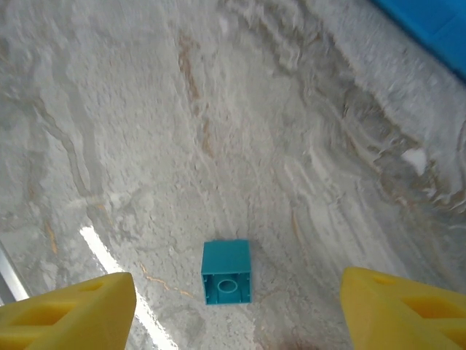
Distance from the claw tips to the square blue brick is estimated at 0.086 metres.
